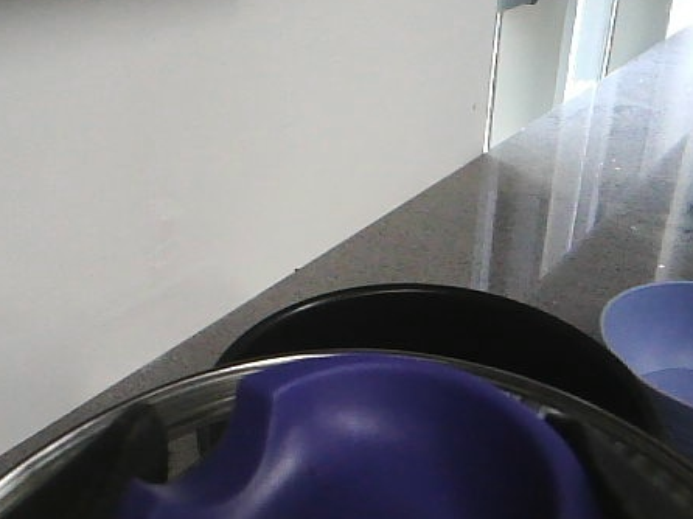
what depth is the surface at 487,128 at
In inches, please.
34.9 inches.
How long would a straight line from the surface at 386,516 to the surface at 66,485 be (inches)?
1.5 inches.
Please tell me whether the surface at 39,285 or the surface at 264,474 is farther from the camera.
The surface at 39,285.
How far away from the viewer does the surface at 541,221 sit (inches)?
29.2 inches.
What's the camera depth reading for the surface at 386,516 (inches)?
3.8 inches.
